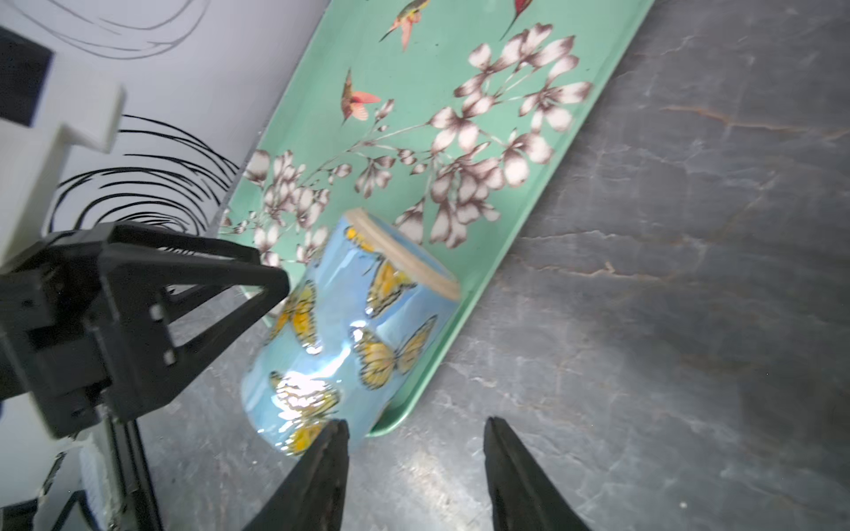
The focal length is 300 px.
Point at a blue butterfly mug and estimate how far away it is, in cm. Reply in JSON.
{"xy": [370, 306], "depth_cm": 13.8}
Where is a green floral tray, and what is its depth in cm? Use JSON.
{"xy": [426, 122], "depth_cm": 24.4}
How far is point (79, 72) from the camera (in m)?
0.122
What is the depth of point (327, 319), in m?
0.141
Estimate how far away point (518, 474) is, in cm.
6.8
